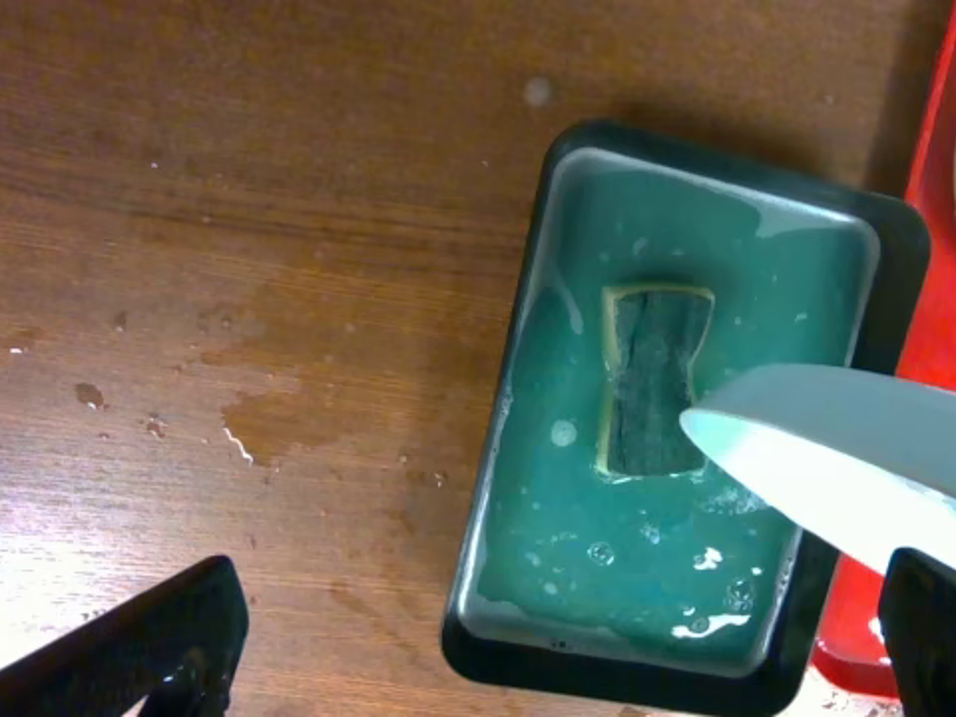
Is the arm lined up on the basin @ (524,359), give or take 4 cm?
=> no
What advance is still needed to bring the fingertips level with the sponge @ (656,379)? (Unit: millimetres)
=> 212 mm
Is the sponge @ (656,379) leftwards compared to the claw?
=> no
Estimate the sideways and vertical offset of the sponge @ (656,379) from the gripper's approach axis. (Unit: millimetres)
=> right: 43 mm, down: 77 mm
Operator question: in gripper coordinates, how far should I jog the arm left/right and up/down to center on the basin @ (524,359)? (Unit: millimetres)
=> left: 22 mm, down: 72 mm
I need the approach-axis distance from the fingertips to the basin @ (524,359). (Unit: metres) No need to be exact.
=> 0.22 m
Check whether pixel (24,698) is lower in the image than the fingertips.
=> yes
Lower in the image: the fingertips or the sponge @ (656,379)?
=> the fingertips
